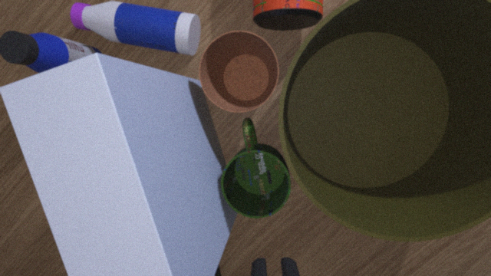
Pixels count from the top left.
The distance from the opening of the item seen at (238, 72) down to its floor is 7.0 cm.
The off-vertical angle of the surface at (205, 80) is 6°.
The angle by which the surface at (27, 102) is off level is 0°.
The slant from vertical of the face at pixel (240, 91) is 90°.
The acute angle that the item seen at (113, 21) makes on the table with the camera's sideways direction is 10°.
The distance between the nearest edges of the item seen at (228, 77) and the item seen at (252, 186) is 1.0 cm.
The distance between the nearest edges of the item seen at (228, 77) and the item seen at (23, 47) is 14.5 cm.
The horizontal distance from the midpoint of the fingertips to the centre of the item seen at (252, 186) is 3.3 cm.
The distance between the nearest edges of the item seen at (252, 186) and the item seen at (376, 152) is 0.7 cm.
